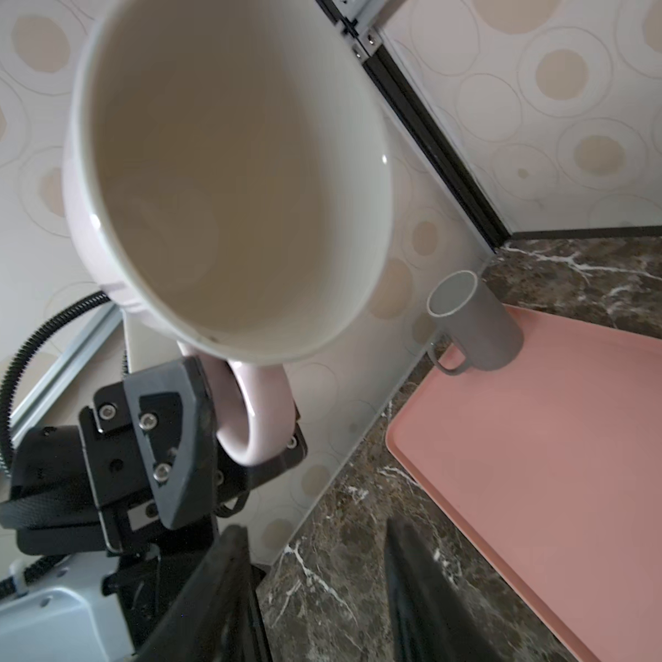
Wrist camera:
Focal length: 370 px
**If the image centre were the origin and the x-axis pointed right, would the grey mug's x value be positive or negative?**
Positive.

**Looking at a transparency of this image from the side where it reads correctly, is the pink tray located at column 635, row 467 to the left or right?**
Right.

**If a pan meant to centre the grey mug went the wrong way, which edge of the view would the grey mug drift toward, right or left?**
Right.

